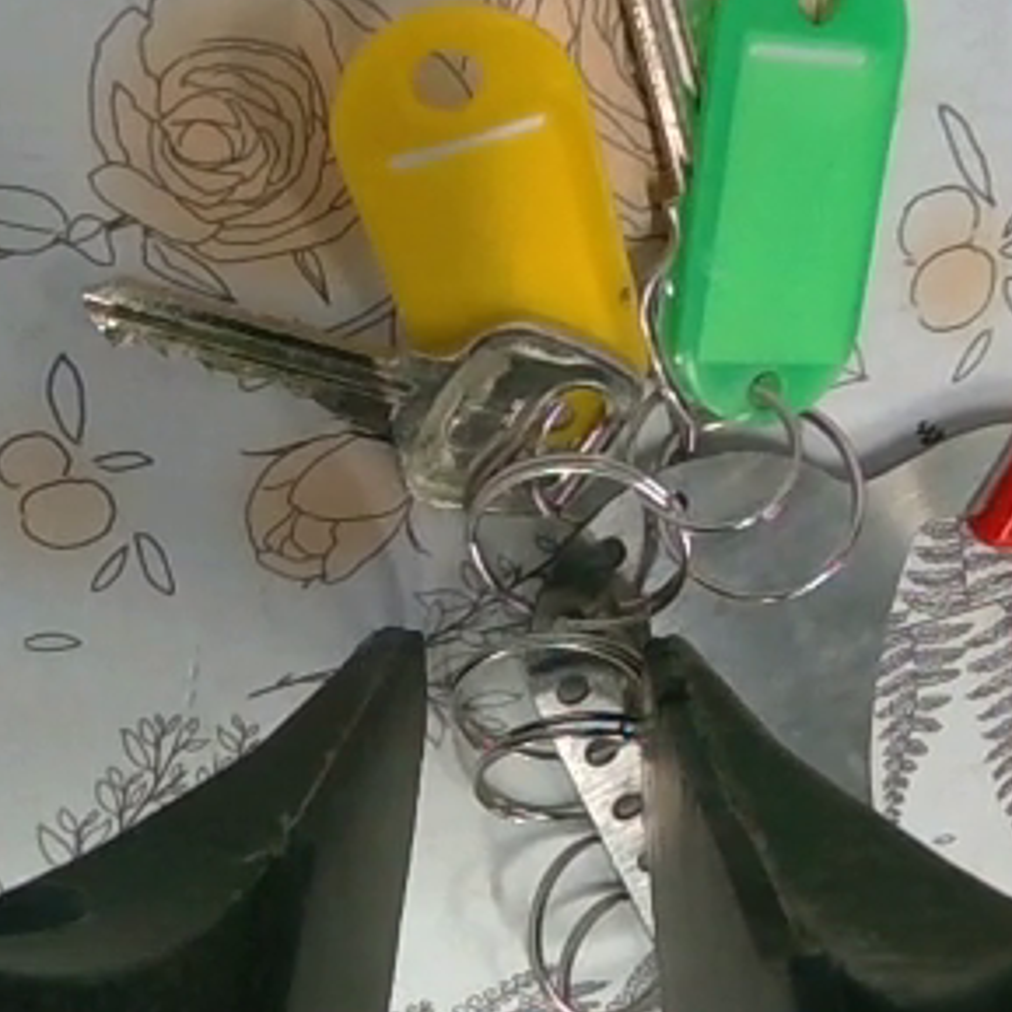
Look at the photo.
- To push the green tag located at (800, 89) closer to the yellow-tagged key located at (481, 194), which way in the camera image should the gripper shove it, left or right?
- Left.
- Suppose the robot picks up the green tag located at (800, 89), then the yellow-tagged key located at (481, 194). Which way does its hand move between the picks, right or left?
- Left.
